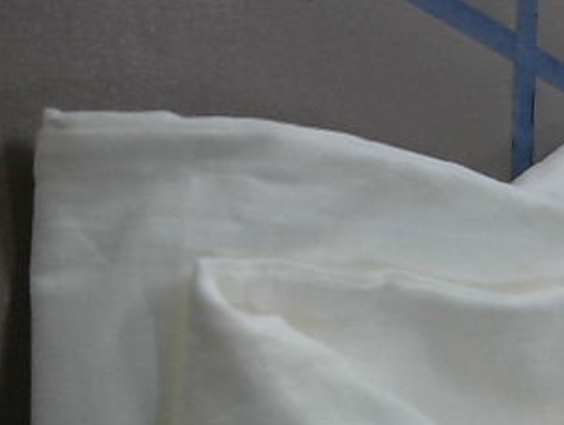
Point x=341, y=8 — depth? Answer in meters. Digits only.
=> 0.223
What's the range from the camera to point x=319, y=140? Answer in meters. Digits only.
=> 0.181
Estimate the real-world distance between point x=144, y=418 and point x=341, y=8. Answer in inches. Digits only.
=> 4.7
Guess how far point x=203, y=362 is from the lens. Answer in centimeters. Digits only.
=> 15.6
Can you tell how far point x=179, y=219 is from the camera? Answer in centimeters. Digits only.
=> 16.3
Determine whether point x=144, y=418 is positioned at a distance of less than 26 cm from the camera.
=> yes
